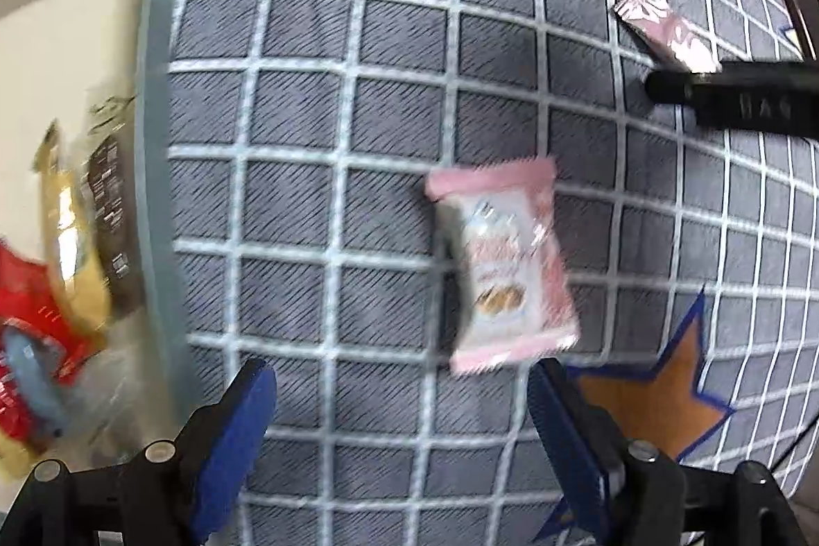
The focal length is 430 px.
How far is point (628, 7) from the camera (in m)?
0.183
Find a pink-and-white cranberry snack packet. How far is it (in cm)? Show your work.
Location: (498, 209)
Edges: (489, 165), (516, 362)
Size in pixels = √((516 − 489)² + (362 − 165)²) = 199 px
True size ≈ 8.8 cm
Depth = focal length × true size / size in pixels = 430 × 8.8 / 199 = 19.0 cm
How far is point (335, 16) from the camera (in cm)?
16.6
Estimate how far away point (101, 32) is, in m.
0.150
